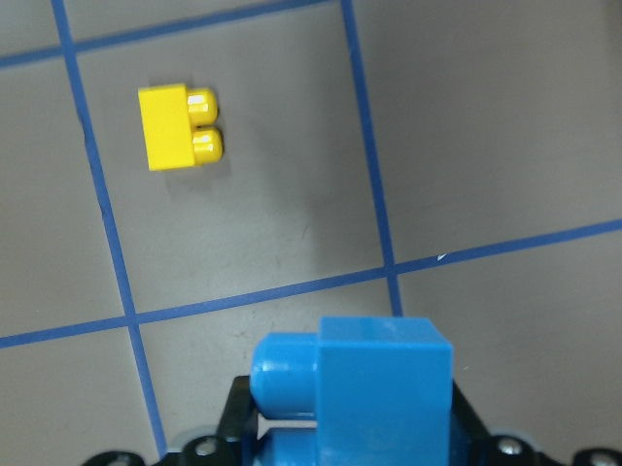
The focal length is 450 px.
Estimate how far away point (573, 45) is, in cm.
40.0
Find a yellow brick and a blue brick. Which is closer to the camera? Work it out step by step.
Yellow brick: pixel (180, 126), depth ≈ 37.1 cm
Blue brick: pixel (378, 388), depth ≈ 12.4 cm
Depths: 12.4 < 37.1
Closer to the camera: blue brick
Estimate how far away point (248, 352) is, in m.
0.428
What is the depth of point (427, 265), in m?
0.422
